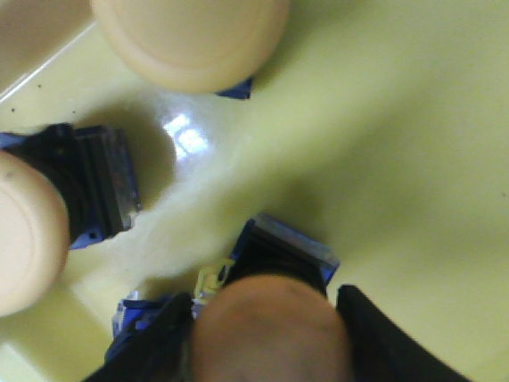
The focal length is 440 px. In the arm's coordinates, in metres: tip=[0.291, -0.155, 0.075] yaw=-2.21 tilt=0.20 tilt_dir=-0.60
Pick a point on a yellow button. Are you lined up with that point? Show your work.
Yellow button: at (23, 213)
Where the gripper would land: (272, 324)
Error right in the picture ≈ -0.052 m
Error up in the picture ≈ 0.035 m
Picture right, in the arm's axes = (cos(yaw), sin(yaw)) = (cos(-2.21), sin(-2.21)) = (-0.597, -0.803)
Picture up, in the arm's axes = (-sin(yaw), cos(yaw)) = (0.803, -0.597)
Move = error right × picture right + error up × picture up = -0.052 × (-0.597, -0.803) + 0.035 × (0.803, -0.597) = (0.059, 0.021) m
Goal = tip + move = (0.291, -0.155) + (0.059, 0.021) = (0.350, -0.134) m
Length of the move = √(0.059² + 0.021²) = 0.063 m
Lined up (within 0.02 m)? 0.063 ≥ 0.02, so no
